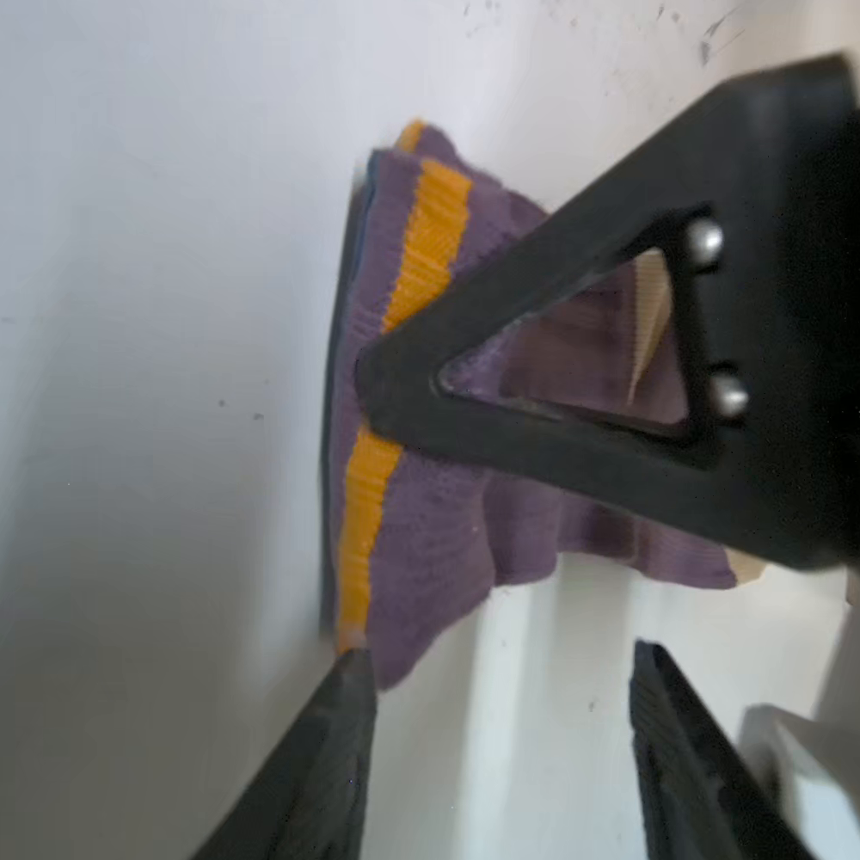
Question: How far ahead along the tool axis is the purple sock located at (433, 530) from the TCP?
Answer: 2.9 cm

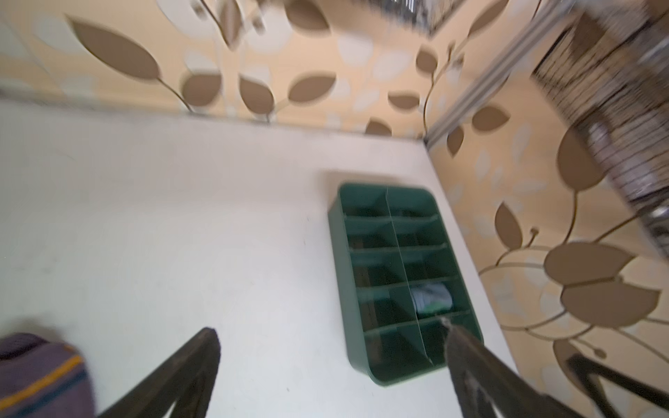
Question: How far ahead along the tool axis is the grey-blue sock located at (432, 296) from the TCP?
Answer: 25.8 cm

